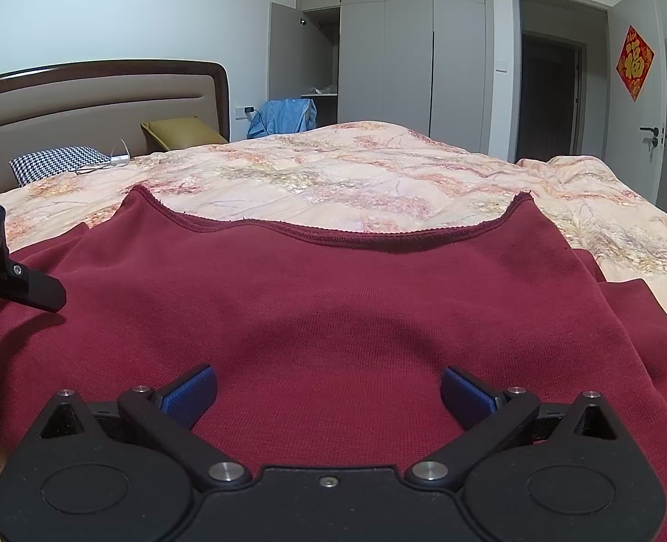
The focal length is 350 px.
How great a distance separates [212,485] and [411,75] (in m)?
2.987

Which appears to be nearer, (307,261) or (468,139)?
(307,261)

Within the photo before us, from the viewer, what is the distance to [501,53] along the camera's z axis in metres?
2.092

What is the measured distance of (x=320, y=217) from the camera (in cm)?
38.8

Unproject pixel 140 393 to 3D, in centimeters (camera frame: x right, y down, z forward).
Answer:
(-5.6, 3.5, 8.5)

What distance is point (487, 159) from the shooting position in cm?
124.5

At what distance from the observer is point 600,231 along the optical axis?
14.75 inches

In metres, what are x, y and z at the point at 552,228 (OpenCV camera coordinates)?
(0.155, -0.032, 0.210)

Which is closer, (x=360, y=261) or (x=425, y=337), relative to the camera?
(x=425, y=337)

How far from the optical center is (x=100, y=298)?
6.60 inches

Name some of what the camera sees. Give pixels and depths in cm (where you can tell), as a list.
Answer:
- headboard (88, 102): 121.5 cm
- bed (372, 167)

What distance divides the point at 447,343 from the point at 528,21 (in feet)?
13.349

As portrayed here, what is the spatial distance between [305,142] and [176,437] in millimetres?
1328

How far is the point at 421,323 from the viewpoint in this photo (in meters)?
0.170

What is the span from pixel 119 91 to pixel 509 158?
2707 mm

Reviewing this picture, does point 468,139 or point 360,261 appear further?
point 468,139

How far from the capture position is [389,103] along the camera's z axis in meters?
2.633

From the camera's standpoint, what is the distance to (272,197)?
472 millimetres
